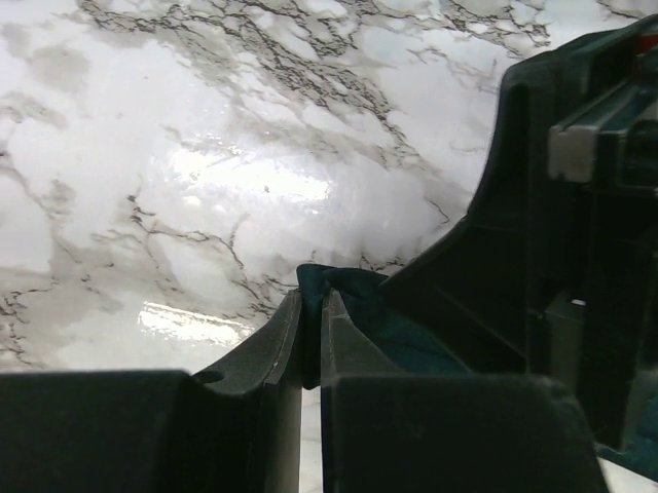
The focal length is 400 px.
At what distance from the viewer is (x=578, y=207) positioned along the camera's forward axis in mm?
83

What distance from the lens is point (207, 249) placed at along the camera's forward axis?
0.20 meters

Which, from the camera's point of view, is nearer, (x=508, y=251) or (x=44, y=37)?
(x=508, y=251)

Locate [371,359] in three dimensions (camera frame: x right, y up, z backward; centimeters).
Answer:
(0.8, -2.3, -8.5)

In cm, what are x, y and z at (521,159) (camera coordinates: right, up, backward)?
(4.4, 2.1, -9.3)

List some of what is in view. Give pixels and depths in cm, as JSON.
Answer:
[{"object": "fabric", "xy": [355, 293], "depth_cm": 18.8}]

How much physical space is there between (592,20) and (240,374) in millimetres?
242

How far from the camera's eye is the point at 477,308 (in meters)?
0.13

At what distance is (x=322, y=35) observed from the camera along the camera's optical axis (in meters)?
0.20

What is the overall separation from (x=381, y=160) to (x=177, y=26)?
0.391 ft

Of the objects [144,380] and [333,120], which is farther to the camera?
[333,120]

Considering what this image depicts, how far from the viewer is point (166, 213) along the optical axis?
199 mm

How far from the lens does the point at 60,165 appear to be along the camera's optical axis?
0.640 ft

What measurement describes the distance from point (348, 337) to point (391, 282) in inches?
2.90

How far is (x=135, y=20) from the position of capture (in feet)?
0.63

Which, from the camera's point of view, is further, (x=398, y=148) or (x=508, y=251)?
(x=398, y=148)

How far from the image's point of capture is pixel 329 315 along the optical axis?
0.379 feet

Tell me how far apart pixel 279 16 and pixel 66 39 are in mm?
103
